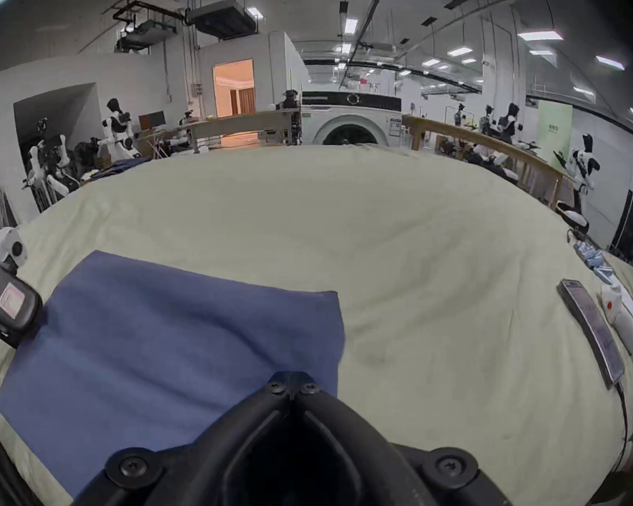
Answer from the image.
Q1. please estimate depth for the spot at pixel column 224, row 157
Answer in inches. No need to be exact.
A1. It's about 27 in away.

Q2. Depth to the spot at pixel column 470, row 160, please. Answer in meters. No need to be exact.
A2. 3.98 m.

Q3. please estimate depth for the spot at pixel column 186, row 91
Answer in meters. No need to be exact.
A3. 4.22 m from the camera.

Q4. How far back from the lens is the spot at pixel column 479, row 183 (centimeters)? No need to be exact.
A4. Roughly 53 cm from the viewpoint.

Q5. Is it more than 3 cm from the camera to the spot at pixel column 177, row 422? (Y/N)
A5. Y

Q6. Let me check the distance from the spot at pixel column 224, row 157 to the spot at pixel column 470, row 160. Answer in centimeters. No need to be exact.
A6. Around 520 cm.

